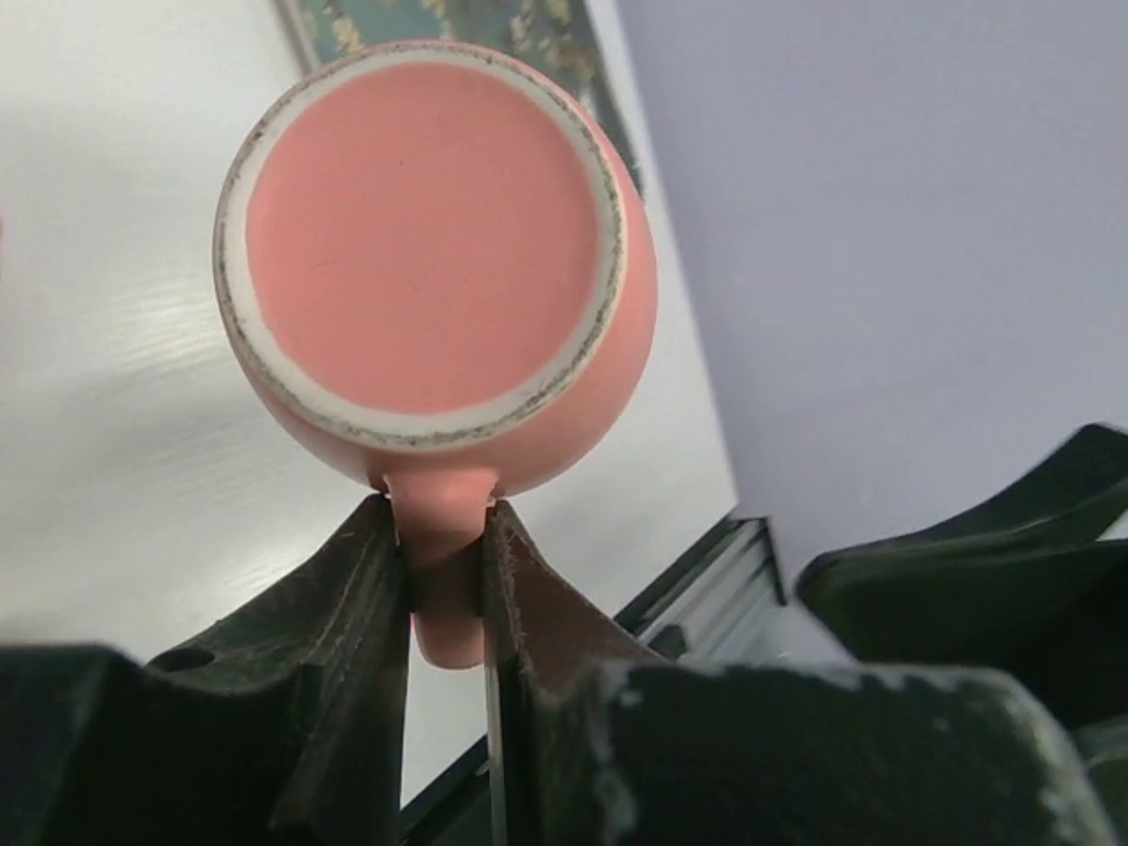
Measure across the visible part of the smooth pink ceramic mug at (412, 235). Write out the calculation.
True size ≈ 6.4 cm
Edge pixels: (311, 77), (563, 469)
Size in pixels = sqrt((563 - 311)^2 + (469 - 77)^2) = 466 px
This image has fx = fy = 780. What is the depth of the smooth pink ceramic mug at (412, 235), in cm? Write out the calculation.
Depth = focal length * true size / size in pixels = 780 * 6.4 / 466 = 10.7 cm
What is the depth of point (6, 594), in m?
0.268
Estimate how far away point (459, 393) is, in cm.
10.2
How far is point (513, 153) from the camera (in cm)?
10.2
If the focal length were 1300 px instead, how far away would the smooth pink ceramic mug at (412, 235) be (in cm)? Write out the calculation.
Depth = focal length * true size / size in pixels = 1300 * 6.4 / 466 = 17.9 cm
